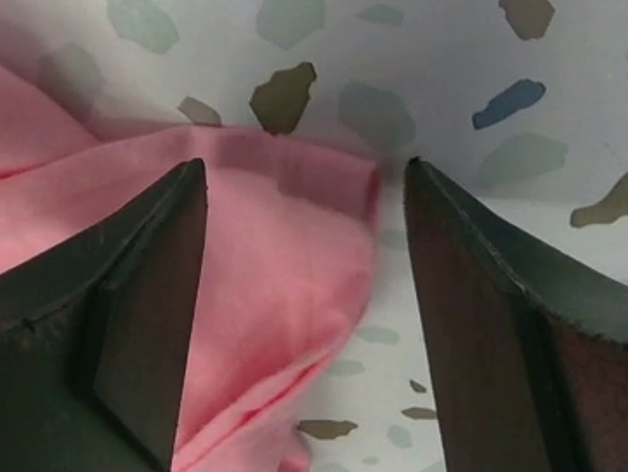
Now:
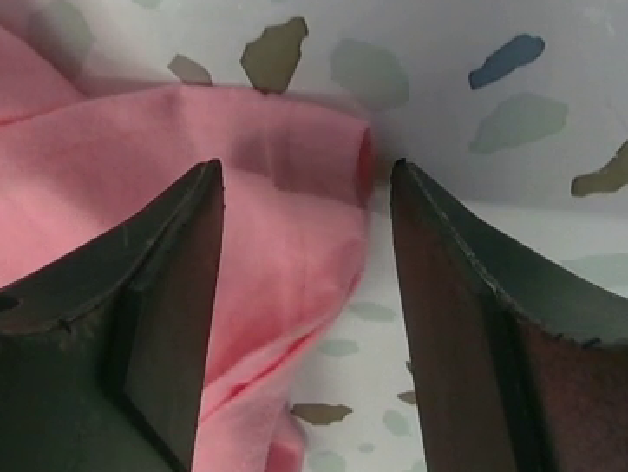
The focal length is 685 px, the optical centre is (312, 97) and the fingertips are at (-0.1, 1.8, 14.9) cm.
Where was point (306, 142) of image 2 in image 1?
[314, 179]
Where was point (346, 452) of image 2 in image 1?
[350, 464]
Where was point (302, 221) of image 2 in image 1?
[311, 254]
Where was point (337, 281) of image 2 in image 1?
[345, 310]
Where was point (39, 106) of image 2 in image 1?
[53, 154]
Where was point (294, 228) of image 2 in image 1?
[302, 260]
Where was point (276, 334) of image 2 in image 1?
[286, 361]
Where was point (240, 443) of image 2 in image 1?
[251, 465]
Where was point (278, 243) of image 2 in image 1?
[287, 275]
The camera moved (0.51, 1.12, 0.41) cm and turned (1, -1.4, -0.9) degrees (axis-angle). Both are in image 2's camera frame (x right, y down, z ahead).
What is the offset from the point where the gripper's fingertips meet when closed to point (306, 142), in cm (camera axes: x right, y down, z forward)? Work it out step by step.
In image 1: (314, 179)
Lens distortion: small
Without the rotation = (314, 179) rotated by (-1, 1.4, 0.9) degrees = (329, 191)
Parallax in y = 191 - 142 = 49 px
Pixels from centre = 191 - 97 = 94 px
Depth = (focal length × move down - pixels from centre × move ahead) / parallax = (685 × 1.12 - 94 × 0.41) / 49 = (767.2 - 38.54) / 49 = 728.66 / 49 = 14.9 cm
Right of the camera = (x - centre x) × depth / focal length = (306 - 312) × 14.9 / 685 = -0.1 cm
Down from the camera = (y - centre y) × depth / focal length = (142 - 97) × 14.9 / 685 = 1.0 cm
From the fingertips = (right, down, depth) - fingertips = (-0.1, 1.0, 14.9) - (-0.1, 1.8, 14.9) = (0.0, -0.8, 0.0) cm
Between the fingers? maybe
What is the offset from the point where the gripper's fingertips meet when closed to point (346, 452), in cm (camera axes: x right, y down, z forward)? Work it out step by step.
In image 1: (350, 464)
Lens distortion: small
Without the rotation = (350, 464) rotated by (-1, 1.4, 0.9) degrees = (361, 481)
Parallax in y = 481 - 452 = 29 px
Pixels from centre = 481 - 97 = 384 px
Depth = (focal length × move down - pixels from centre × move ahead) / parallax = (685 × 1.12 - 384 × 0.41) / 29 = (767.2 - 157.44) / 29 = 609.76 / 29 = 21.0 cm
Right of the camera = (x - centre x) × depth / focal length = (346 - 312) × 21.0 / 685 = 1.0 cm
Down from the camera = (y - centre y) × depth / focal length = (452 - 97) × 21.0 / 685 = 10.9 cm
From the fingertips = (right, down, depth) - fingertips = (1.0, 10.9, 21.0) - (-0.1, 1.8, 14.9) = (1.1, 9.1, 6.1) cm
Between the fingers? no
